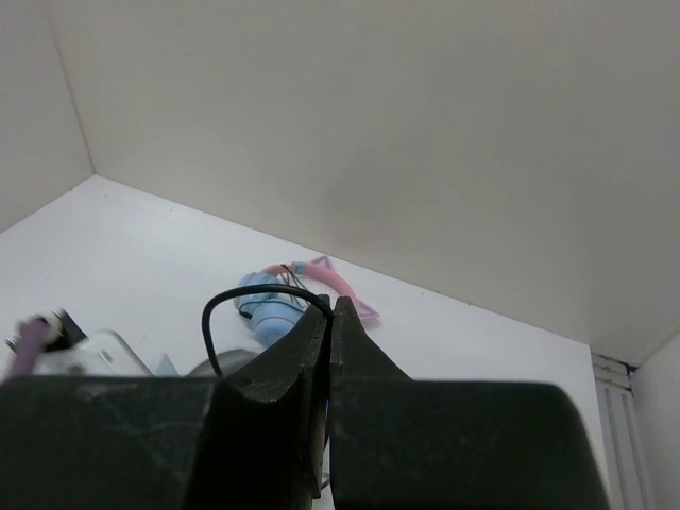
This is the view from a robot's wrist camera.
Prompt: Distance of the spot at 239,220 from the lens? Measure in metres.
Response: The camera is 0.870m from the spot at 239,220.

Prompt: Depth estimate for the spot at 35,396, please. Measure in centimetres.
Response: About 3.3cm.

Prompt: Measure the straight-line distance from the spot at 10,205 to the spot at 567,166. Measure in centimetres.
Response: Looks like 94.9cm.

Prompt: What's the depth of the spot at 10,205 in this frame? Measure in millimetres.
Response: Estimated at 758mm.

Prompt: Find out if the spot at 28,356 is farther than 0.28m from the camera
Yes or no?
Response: No

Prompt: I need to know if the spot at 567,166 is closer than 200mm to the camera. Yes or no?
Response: No

